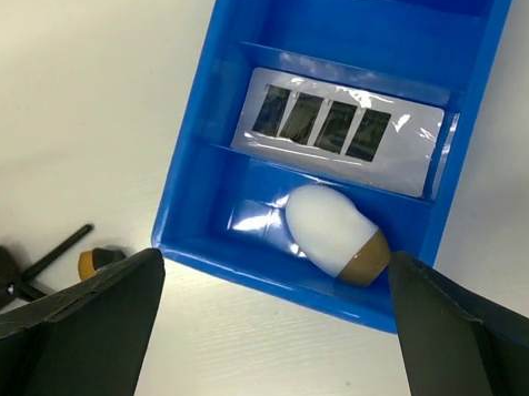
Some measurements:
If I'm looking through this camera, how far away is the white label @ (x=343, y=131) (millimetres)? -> About 374 mm.
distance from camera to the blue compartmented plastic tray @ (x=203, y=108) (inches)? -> Depth: 12.8 in.
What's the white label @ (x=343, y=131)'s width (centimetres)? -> About 7.5 cm across.
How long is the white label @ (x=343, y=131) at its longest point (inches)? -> 6.6 in end to end.
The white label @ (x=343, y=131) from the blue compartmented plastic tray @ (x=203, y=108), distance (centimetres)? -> 12.1 cm
